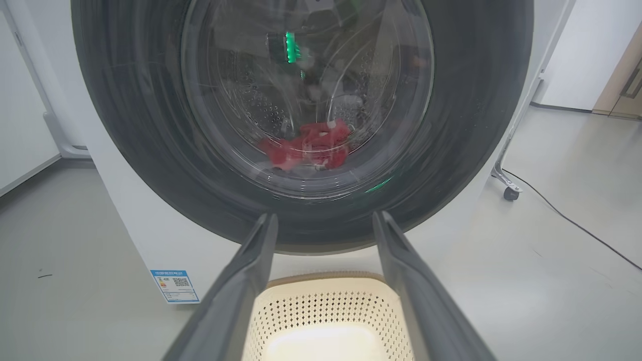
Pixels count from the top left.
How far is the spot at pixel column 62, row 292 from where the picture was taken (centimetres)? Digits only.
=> 42
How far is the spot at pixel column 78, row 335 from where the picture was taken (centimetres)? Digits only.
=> 38
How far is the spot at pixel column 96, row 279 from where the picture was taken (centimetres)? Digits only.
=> 45
